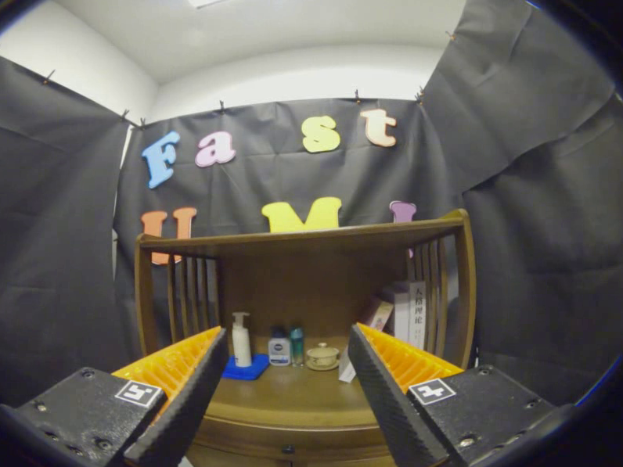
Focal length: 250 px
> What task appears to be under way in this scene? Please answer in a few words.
Possibly handling or arranging items on a shelf.
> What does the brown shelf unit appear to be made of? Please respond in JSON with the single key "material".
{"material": "wood"}
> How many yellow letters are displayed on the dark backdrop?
There are two yellow letters on the backdrop.
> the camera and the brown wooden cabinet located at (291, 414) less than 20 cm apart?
no
